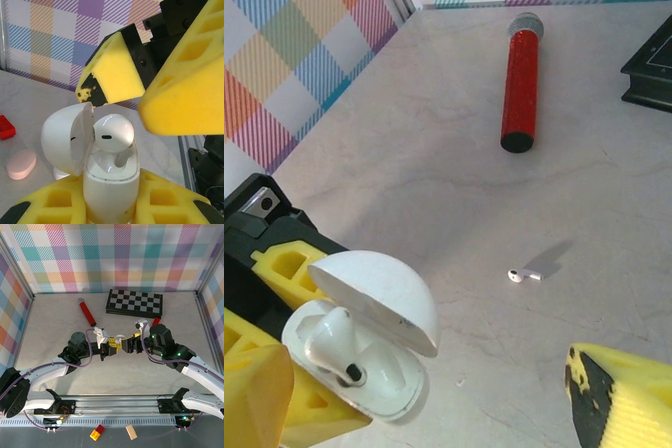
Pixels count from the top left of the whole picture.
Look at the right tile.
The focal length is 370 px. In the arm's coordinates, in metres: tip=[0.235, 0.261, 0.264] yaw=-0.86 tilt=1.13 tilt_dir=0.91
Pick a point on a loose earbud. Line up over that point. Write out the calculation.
Loose earbud: pixel (525, 274)
Where the gripper would land: (434, 368)
Gap right in the image ~ 0.002 m
Gap up in the image ~ 0.149 m
Image right, in the arm's axes = (cos(yaw), sin(yaw)) = (cos(-0.86), sin(-0.86)) = (0.652, -0.758)
Image up, in the arm's axes = (-sin(yaw), cos(yaw)) = (0.758, 0.652)
Move = gap right * image right + gap up * image up = 0.002 * (0.652, -0.758) + 0.149 * (0.758, 0.652) = (0.114, 0.096) m
Target = tip + move = (0.235, 0.261) + (0.114, 0.096) = (0.349, 0.357) m
Distance to move = sqrt(0.114**2 + 0.096**2) = 0.149 m
Lined up to begin with (within 0.02 m)? 0.149 >= 0.02, so no
